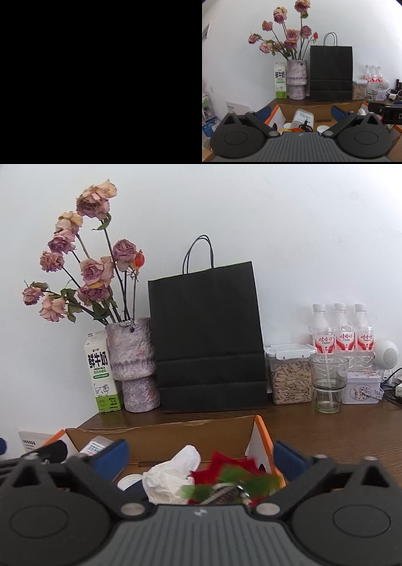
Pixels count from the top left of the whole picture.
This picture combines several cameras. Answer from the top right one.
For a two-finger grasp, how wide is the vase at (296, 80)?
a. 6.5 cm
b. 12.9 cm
b

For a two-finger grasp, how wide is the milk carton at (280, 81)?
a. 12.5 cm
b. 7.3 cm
b

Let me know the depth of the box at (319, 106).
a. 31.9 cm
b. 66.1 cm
a

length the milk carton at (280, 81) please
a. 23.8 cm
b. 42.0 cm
a

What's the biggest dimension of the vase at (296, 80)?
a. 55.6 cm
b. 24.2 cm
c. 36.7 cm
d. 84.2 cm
b

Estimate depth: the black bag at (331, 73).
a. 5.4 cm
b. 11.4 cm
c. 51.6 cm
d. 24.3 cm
c

